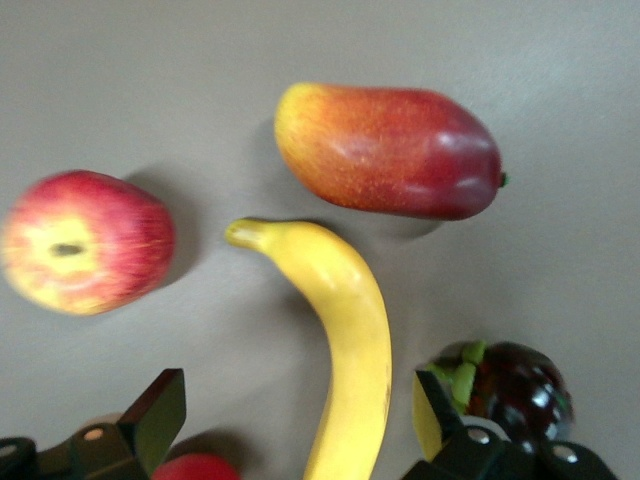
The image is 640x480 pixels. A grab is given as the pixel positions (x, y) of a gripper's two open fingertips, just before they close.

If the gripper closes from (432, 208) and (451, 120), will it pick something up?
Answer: No

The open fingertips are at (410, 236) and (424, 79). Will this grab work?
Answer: Yes

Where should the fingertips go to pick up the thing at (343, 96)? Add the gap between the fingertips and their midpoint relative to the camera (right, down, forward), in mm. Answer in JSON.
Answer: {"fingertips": [[376, 233], [398, 73]], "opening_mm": 87, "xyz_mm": [35, -49, 210]}

